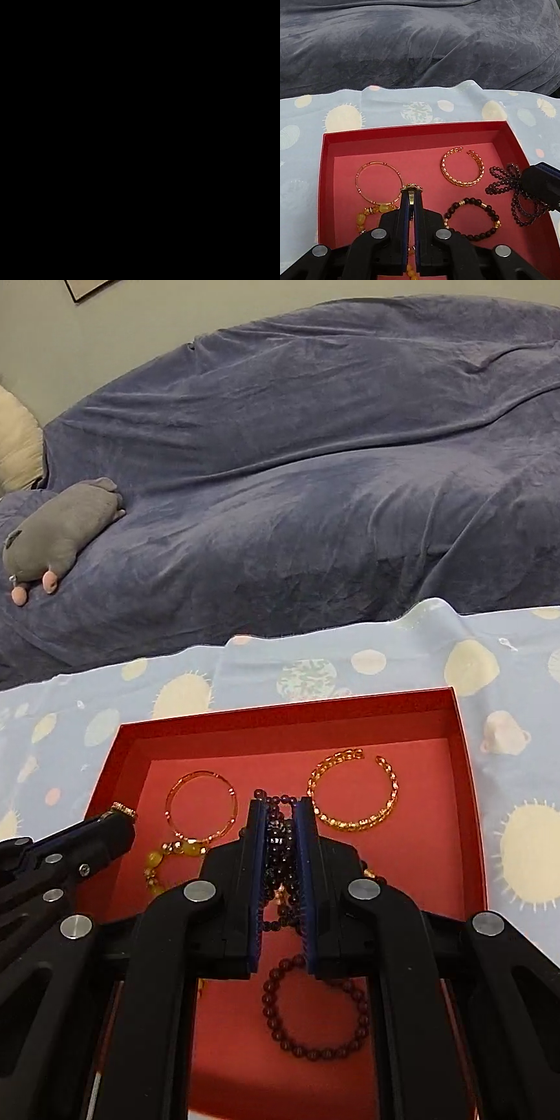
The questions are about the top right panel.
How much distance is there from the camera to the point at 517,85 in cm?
86.4

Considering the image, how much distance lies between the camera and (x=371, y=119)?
28.7cm

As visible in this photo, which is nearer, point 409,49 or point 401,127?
point 401,127

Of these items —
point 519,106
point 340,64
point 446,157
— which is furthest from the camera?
point 340,64

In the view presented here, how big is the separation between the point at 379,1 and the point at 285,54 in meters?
0.560

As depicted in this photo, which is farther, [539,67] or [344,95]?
[539,67]

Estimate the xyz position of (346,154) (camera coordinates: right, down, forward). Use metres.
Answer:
(-0.096, 0.019, 0.237)

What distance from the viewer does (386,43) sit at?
640 millimetres

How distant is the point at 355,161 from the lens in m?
0.236

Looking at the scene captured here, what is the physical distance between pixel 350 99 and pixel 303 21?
0.782 metres

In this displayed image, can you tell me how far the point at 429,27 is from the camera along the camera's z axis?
67.5cm

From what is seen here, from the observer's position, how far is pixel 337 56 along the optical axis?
614mm

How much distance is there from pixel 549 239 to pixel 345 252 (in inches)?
8.55

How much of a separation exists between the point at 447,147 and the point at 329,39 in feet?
2.042

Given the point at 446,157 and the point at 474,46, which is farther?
the point at 474,46

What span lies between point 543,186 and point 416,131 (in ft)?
0.528

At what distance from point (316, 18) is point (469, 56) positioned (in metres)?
0.751

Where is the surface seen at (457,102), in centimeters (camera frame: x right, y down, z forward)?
(6.9, -6.8, 33.8)

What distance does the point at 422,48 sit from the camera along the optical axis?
2.223 ft

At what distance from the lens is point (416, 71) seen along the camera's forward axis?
2.439 ft

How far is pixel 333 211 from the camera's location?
0.632 ft

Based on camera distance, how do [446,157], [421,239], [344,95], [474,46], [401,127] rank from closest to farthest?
1. [421,239]
2. [401,127]
3. [446,157]
4. [344,95]
5. [474,46]

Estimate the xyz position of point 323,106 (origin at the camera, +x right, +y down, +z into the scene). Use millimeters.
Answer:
(-160, -57, 289)
